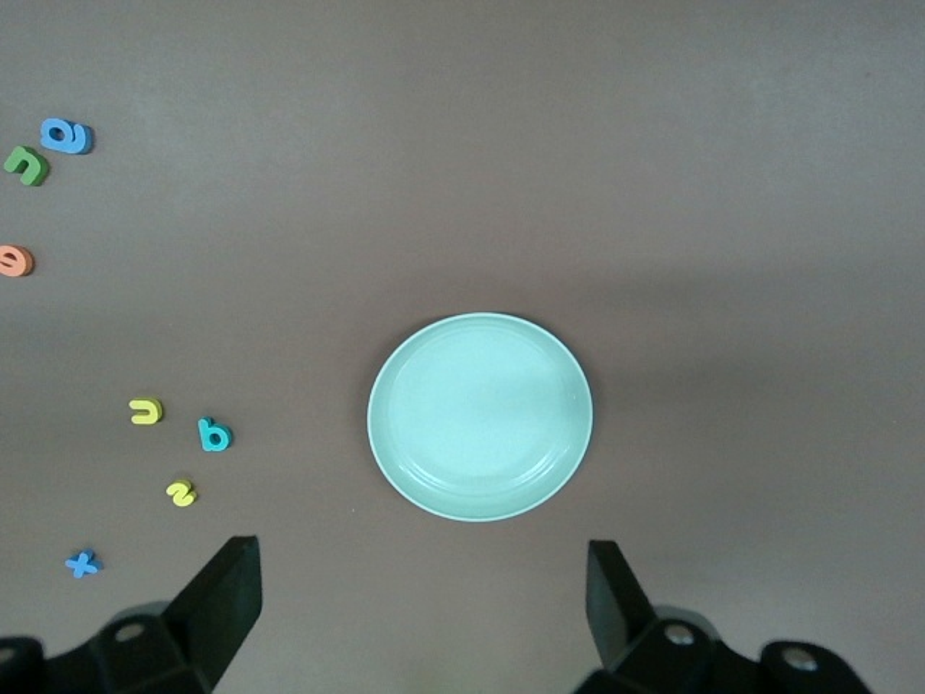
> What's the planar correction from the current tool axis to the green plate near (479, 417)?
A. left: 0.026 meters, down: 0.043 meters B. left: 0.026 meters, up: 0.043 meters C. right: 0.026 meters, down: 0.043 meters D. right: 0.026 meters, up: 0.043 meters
C. right: 0.026 meters, down: 0.043 meters
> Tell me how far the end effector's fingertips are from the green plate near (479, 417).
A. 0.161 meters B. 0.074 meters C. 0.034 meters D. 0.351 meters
D. 0.351 meters
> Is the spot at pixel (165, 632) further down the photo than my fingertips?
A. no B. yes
B. yes
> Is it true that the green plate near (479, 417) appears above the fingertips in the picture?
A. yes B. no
A. yes
